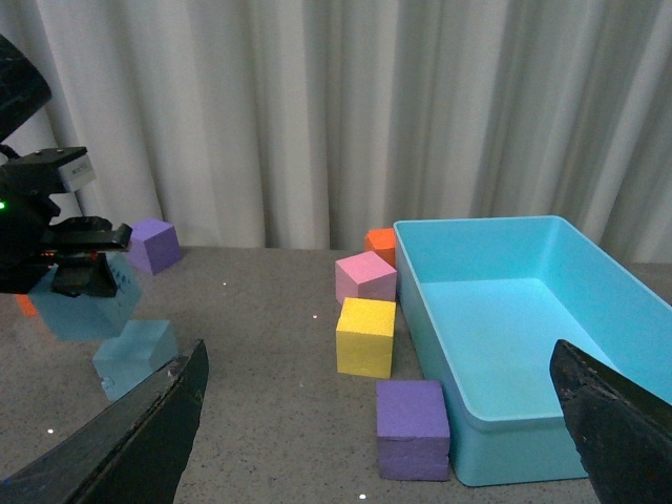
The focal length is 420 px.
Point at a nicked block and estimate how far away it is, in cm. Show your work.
Position in the image: (364, 277)
Edge pixels: (335, 278), (396, 275)
Size in pixels = √((396 − 335)² + (278 − 275)²) = 61 px
Physical size ≈ 8.0 cm
Depth = focal length × physical size / size in pixels = 420 × 8.0 / 61 = 55.1 cm
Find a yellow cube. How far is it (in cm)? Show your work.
Position in the image: (364, 330)
Edge pixels: (361, 375), (367, 299)
Size in pixels = √((367 − 361)² + (375 − 299)²) = 76 px
Physical size ≈ 8.3 cm
Depth = focal length × physical size / size in pixels = 420 × 8.3 / 76 = 45.9 cm
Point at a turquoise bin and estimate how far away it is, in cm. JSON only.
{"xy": [494, 289], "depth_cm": 59.5}
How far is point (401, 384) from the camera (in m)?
0.370
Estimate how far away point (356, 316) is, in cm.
44.6
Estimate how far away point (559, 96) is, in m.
0.578
